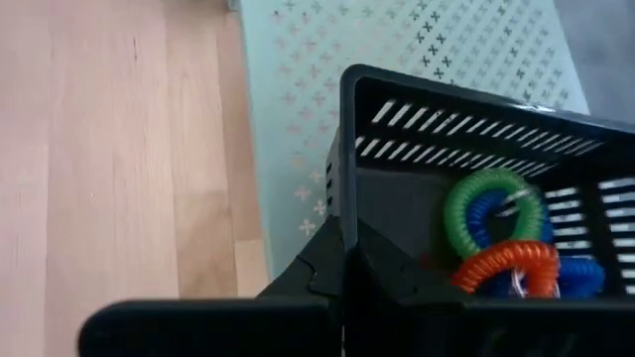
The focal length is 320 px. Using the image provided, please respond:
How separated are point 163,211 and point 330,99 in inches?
7.39

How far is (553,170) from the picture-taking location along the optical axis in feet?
0.58

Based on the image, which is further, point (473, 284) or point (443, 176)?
point (443, 176)

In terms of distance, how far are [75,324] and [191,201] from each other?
12.2cm

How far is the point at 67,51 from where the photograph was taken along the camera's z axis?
28.3 cm

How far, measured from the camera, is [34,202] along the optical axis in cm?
25.1

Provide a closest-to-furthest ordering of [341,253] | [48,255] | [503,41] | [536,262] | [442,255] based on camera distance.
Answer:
[341,253]
[536,262]
[442,255]
[503,41]
[48,255]

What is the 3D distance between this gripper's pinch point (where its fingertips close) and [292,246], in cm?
4.4

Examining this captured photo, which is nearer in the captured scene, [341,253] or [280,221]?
[341,253]

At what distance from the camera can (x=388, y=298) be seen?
2.41 inches

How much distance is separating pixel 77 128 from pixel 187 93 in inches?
3.71

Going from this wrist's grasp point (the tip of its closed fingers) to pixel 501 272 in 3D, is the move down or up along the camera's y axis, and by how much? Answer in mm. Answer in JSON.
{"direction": "down", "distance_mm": 25}

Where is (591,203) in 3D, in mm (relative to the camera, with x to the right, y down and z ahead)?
(154, 15, 178)

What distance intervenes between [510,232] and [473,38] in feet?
0.41

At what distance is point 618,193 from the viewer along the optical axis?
0.17 metres

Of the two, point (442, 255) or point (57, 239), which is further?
point (57, 239)

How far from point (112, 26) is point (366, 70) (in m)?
0.30

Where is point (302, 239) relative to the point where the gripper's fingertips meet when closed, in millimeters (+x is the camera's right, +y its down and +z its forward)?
(-17, 10, 38)

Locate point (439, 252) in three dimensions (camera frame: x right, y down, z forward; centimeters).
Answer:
(6.2, 3.8, 16.2)

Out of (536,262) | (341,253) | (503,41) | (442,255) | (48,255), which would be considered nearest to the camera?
(341,253)

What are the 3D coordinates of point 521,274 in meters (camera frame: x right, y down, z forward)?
(0.093, 0.044, 0.144)

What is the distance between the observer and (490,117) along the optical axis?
0.434ft

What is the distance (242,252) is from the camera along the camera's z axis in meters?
0.28

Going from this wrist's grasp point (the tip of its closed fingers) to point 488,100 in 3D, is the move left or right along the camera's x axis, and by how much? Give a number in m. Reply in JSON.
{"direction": "right", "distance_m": 0.056}

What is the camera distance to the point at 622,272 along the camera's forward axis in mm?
167

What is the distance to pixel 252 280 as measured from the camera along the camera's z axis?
0.28 meters

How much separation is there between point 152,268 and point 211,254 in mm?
47
